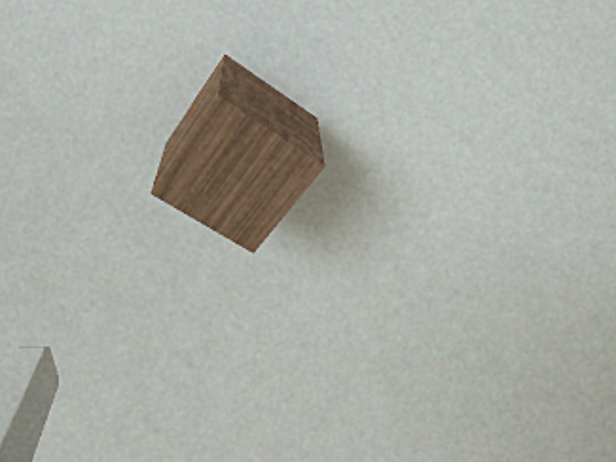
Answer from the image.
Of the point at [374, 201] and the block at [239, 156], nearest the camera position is the block at [239, 156].
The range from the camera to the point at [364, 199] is 11 inches.
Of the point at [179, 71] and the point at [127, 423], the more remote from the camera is the point at [127, 423].
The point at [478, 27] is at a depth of 9 inches.
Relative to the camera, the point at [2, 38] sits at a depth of 9 inches.
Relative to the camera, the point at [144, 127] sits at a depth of 10 inches.
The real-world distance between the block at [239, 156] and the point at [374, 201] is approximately 3 inches.
